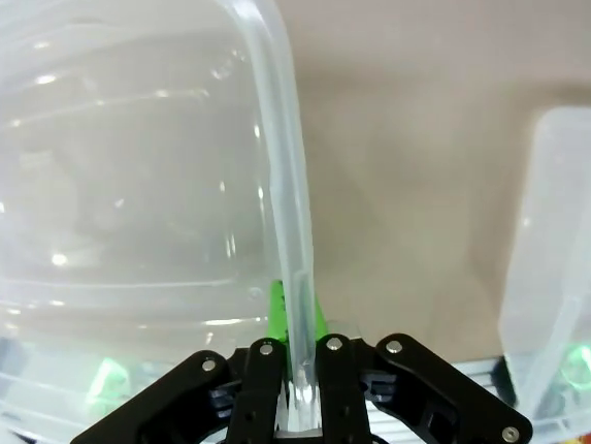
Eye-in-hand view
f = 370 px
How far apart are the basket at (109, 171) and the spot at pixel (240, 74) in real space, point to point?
The 3D distance between the basket at (109, 171) and the spot at pixel (240, 74) comes to 10cm.
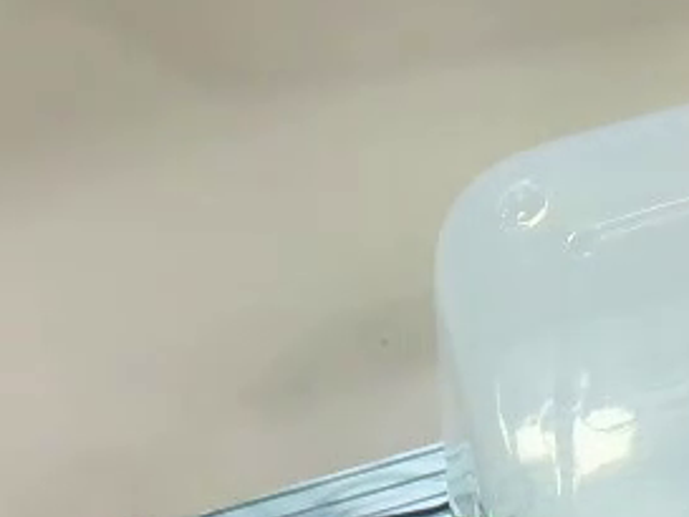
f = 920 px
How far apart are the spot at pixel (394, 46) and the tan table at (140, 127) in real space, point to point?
The 3D distance between the spot at pixel (394, 46) and the tan table at (140, 127) comes to 9cm.
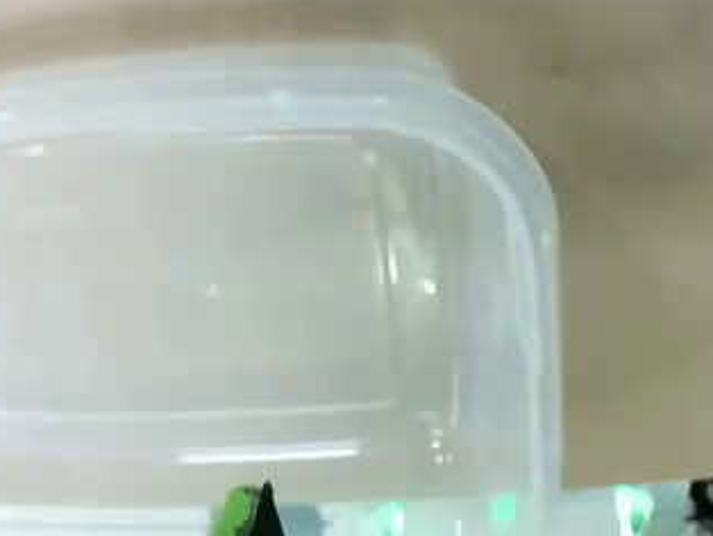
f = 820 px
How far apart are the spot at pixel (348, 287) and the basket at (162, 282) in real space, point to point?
The 3D distance between the spot at pixel (348, 287) and the basket at (162, 282) comes to 7cm.
